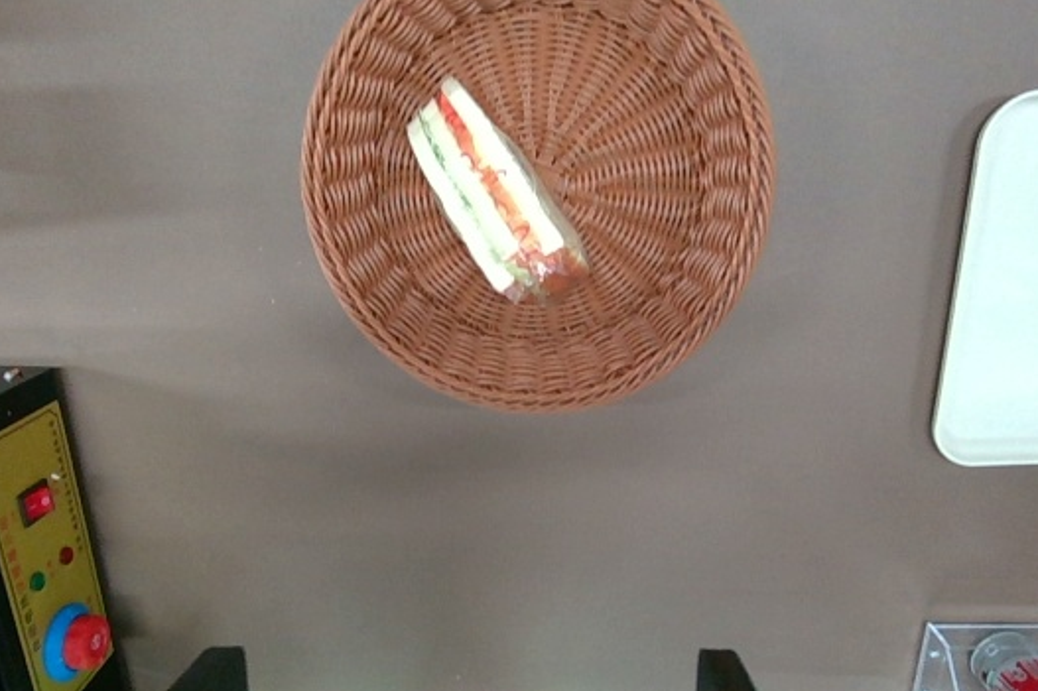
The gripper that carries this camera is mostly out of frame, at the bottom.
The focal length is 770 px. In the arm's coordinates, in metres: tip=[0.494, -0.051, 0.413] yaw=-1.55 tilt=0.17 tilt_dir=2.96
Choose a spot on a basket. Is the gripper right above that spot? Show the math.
Basket: at (593, 50)
Going straight down, the gripper lands at: (533, 303)
Offset right in the picture ≈ 0.039 m
Offset up in the picture ≈ 0.163 m
Picture right, in the arm's axes = (cos(yaw), sin(yaw)) = (cos(-1.55), sin(-1.55)) = (0.021, -1.000)
Picture up, in the arm's axes = (-sin(yaw), cos(yaw)) = (1.000, 0.021)
Move = offset right × picture right + offset up × picture up = 0.039 × (0.021, -1.000) + 0.163 × (1.000, 0.021) = (0.164, -0.036) m
Goal = tip + move = (0.494, -0.051) + (0.164, -0.036) = (0.658, -0.087) m
Distance to move = √(0.164² + (-0.036)²) = 0.168 m
Lined up (within 0.02 m)? 0.168 ≥ 0.02, so no
